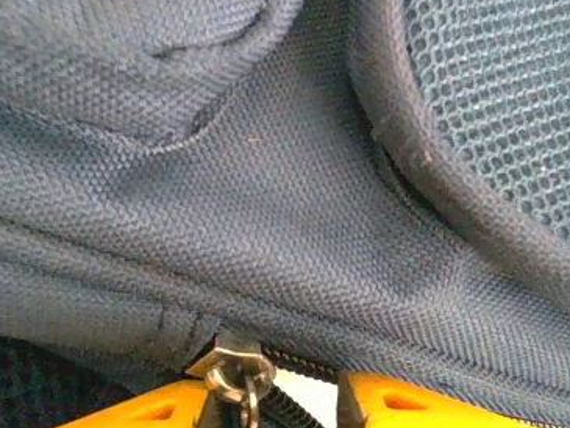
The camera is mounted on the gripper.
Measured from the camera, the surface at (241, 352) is 3 inches away.
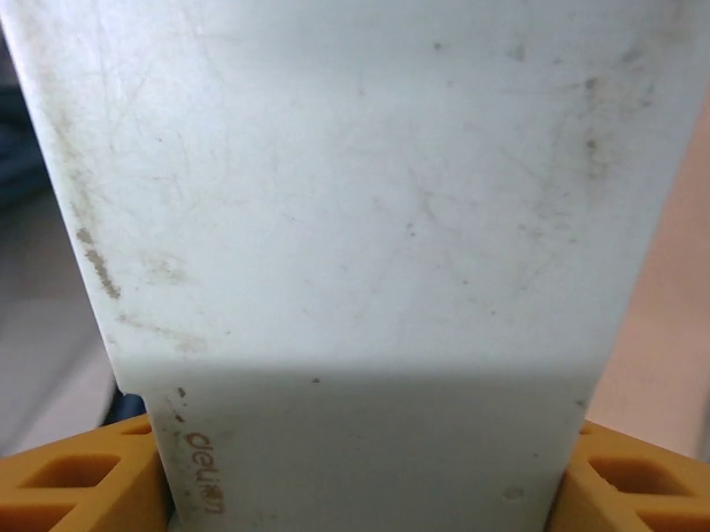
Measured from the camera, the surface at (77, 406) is 11 inches away.
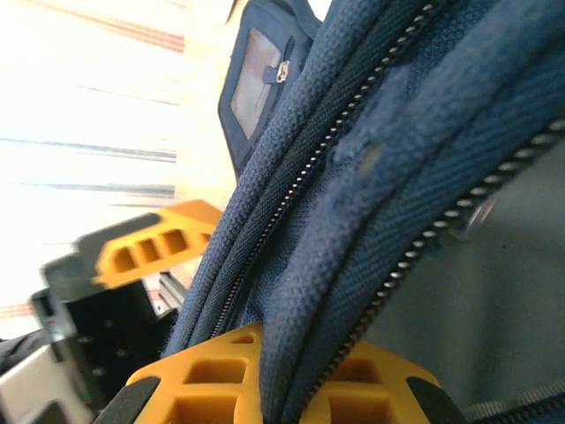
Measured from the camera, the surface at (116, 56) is 25 inches away.
